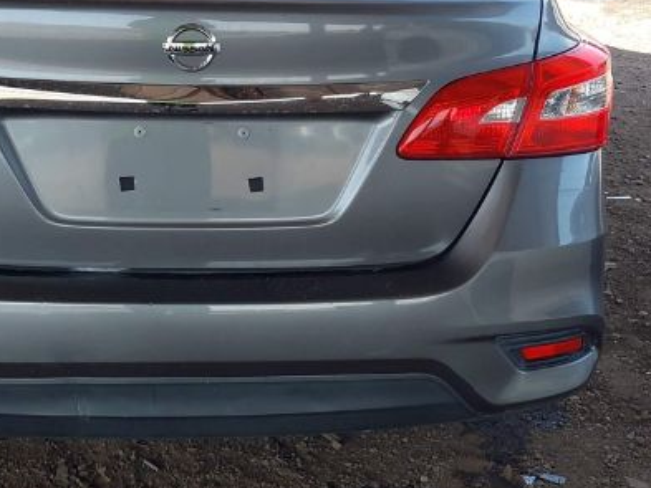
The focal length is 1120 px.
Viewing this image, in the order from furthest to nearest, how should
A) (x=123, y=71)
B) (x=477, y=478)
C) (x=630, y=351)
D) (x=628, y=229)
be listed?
1. (x=628, y=229)
2. (x=630, y=351)
3. (x=477, y=478)
4. (x=123, y=71)

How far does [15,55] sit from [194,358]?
2.13ft

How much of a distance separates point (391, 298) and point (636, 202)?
2934 mm

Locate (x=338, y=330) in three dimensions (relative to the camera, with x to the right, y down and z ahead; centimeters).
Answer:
(2, 16, 212)

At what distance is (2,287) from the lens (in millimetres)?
2072

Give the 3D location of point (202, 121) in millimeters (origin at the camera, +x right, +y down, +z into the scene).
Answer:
(-227, -227, 2047)

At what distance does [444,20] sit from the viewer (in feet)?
6.92

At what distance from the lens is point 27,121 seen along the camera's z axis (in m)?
2.03

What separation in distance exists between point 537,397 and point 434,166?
1.74 feet

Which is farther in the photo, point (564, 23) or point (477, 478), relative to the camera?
point (477, 478)

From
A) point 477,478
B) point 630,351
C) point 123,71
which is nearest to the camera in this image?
point 123,71

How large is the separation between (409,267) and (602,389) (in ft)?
4.62

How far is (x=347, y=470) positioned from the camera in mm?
2915

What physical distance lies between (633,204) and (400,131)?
2921 millimetres

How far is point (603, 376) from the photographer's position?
3.47 meters

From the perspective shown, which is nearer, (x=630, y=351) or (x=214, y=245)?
(x=214, y=245)

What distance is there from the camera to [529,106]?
2.20 meters

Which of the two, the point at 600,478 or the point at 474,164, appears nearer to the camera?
the point at 474,164

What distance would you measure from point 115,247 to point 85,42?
1.29ft

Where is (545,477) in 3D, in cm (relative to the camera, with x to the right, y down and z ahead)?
(56, 59, 295)

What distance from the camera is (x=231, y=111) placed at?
205 cm

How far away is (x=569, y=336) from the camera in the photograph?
2310 mm

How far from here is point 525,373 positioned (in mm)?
2286
